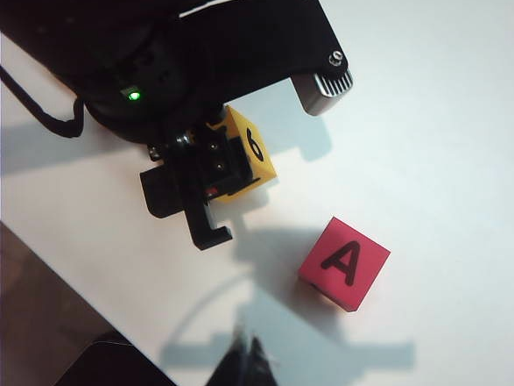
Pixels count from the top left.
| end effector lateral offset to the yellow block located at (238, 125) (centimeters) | left 3 |
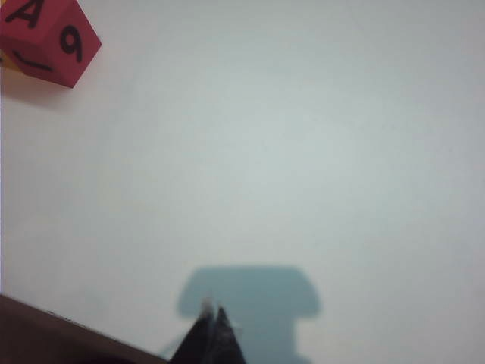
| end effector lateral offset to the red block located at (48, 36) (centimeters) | left 14 |
